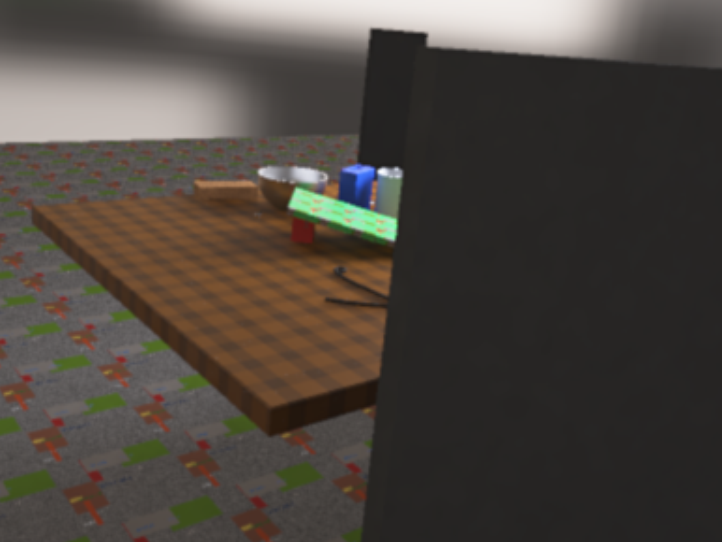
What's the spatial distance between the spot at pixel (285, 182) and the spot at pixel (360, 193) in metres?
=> 0.133
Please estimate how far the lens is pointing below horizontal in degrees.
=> 19
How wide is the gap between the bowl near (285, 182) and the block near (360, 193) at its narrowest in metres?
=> 0.021
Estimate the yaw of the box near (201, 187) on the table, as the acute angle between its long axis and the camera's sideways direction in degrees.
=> 26
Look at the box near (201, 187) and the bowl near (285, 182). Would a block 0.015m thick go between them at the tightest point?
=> yep
